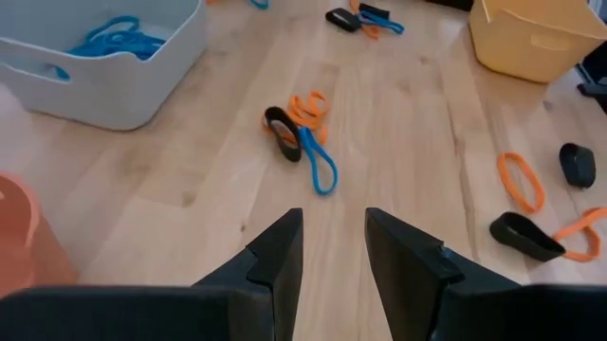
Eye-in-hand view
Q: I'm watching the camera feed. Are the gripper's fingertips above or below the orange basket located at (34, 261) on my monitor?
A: The gripper's fingertips appear above the orange basket located at (34, 261) in the picture.
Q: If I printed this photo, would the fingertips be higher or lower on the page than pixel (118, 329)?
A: In the photo, the fingertips appear higher than pixel (118, 329).
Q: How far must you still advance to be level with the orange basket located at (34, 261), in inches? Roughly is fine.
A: 1 in forward.
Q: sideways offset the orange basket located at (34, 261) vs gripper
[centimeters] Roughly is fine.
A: For the orange basket located at (34, 261): 14 cm to the left.
